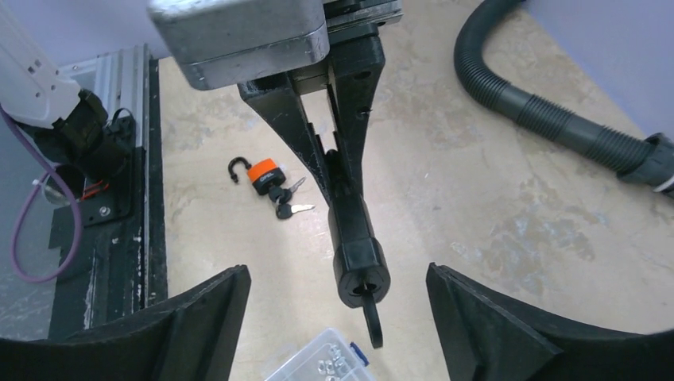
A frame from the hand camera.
Query: Identify whichever of the spot at (579, 236) and the spot at (27, 166) lies farther from the camera.
Result: spot at (27, 166)
Query: Identify whichever of the spot at (347, 115) and the orange padlock located at (265, 174) lies farther from the camera.
Result: orange padlock located at (265, 174)
Query: Identify whichever of the spot at (27, 35) and the spot at (490, 86) lies farther from the camera.
Result: spot at (490, 86)
Query: How long would a straight line from the black hose located at (540, 111) to the spot at (27, 166) be in inches? A rough figure will do.
Result: 32
Query: Range to the black hose located at (540, 111) in inches? A rough figure will do.
Result: 19
Query: How far away does the spot at (509, 197) sit from the point where this was shot in inches? A rough figure will do.
Result: 18
